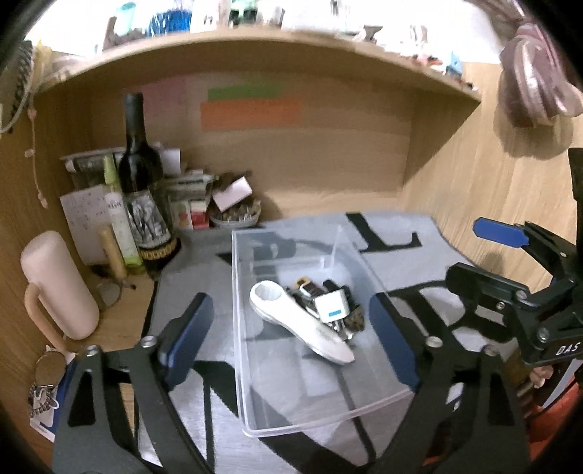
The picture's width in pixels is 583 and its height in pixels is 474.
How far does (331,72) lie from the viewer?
0.36 meters

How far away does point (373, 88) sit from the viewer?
1.395 ft

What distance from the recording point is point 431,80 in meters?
0.25

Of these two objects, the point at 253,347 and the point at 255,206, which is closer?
the point at 253,347

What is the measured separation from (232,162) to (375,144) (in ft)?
1.16

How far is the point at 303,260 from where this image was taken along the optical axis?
1.190 ft

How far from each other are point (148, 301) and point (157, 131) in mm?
334

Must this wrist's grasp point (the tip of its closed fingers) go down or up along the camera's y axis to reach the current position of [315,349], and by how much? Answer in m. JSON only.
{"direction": "down", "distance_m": 0.090}

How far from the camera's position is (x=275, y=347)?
0.24m

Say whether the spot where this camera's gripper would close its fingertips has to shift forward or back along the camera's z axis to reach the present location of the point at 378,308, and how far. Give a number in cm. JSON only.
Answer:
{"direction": "back", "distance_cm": 2.8}

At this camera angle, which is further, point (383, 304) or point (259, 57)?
point (259, 57)

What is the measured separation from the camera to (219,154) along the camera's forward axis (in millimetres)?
435

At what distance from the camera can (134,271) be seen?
1.085 ft

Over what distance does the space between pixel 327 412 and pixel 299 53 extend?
44.2cm

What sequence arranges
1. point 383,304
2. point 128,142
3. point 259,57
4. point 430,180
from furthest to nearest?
point 430,180
point 259,57
point 128,142
point 383,304

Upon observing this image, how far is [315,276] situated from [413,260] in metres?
0.21

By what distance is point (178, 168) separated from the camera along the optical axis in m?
0.32

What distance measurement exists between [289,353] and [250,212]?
283 millimetres

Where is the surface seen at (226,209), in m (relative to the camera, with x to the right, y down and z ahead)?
(-0.129, -0.054, 0.426)

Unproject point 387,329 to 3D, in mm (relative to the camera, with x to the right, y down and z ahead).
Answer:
(43, 42, 88)

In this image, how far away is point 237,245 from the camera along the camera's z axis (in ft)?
1.01

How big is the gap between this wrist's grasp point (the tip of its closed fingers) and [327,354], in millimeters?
135

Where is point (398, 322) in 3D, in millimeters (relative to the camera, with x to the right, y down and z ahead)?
(46, 37, 83)

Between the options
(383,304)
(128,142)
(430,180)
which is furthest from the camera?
(430,180)

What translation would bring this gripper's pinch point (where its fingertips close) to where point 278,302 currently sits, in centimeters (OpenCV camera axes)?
(-1.5, 4.3, 12.5)

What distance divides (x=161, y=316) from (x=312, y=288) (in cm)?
21.8

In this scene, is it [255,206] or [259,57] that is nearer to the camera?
[259,57]
